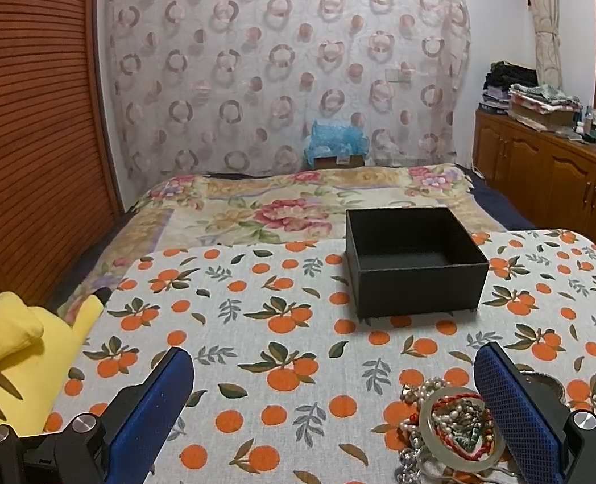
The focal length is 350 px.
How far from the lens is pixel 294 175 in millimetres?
1498

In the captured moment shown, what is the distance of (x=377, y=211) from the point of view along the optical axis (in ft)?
1.327

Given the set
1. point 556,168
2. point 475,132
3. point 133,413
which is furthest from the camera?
point 475,132

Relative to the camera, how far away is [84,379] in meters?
0.270

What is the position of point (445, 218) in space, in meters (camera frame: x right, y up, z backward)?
(0.178, 0.030, -0.397)

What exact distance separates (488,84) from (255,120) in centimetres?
155.2

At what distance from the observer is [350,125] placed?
2.111 meters

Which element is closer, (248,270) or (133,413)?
(133,413)

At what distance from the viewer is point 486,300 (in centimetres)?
33.0

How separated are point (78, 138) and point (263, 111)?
1272 millimetres

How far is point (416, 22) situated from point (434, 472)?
228.5 cm

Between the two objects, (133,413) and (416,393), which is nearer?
(133,413)

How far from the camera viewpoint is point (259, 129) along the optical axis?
2.099m

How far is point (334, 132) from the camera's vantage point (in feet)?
6.886

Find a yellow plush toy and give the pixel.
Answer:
(4, 374)

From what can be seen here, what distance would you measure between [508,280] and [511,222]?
889 millimetres

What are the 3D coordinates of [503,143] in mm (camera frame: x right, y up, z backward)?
(1240, 619, -1811)

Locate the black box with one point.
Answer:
(414, 261)

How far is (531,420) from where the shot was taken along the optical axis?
6.3 cm
